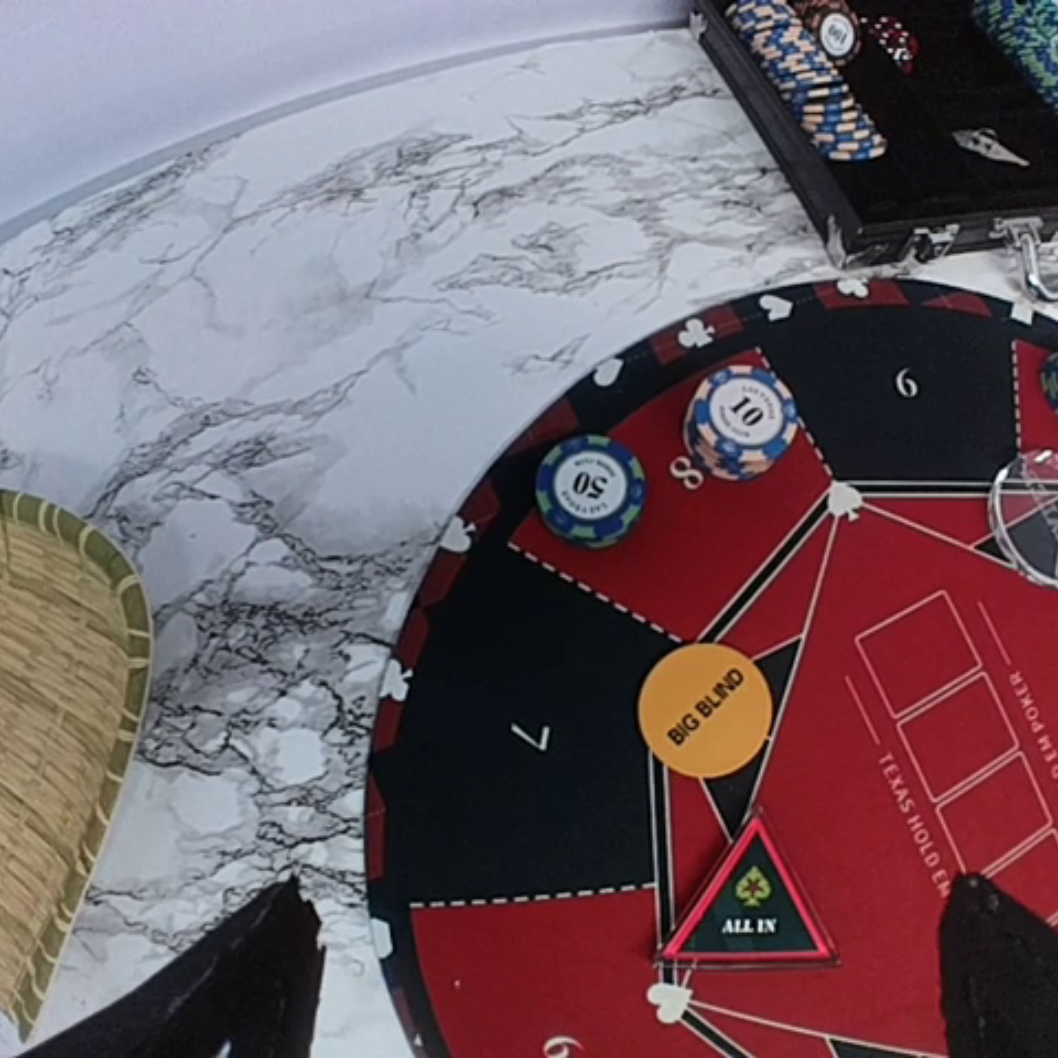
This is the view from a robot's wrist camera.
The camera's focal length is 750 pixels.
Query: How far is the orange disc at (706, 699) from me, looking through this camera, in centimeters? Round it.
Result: 26 centimeters
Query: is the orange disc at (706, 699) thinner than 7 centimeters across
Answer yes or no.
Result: yes
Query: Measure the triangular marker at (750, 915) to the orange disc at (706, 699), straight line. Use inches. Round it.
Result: 3 inches
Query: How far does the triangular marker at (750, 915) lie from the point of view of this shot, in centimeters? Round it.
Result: 24 centimeters
